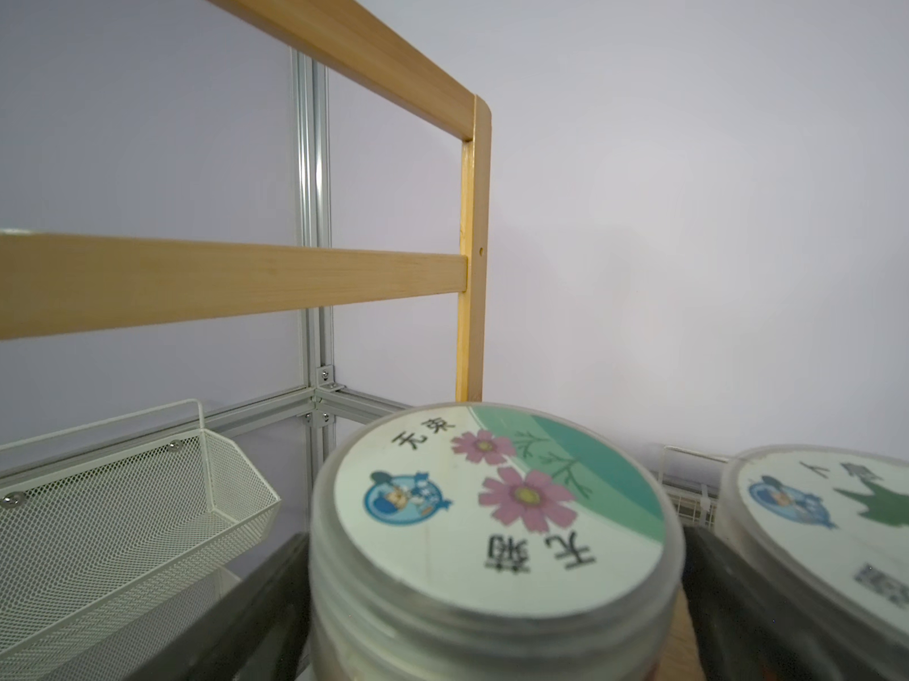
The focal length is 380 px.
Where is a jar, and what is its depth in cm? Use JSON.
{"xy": [497, 542], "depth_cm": 7.2}
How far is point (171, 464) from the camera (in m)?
0.419
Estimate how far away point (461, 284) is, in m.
0.218
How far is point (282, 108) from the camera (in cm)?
51.4
